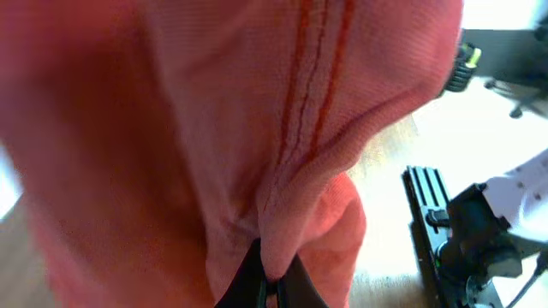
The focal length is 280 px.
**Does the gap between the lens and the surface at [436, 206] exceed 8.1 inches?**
Yes

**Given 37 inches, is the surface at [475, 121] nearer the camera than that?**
No

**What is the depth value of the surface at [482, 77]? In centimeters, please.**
205.1 centimeters

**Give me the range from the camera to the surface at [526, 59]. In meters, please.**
1.936 meters

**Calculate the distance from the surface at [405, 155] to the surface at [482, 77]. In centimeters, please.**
202.3 centimeters

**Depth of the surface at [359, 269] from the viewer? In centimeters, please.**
42.3 centimeters

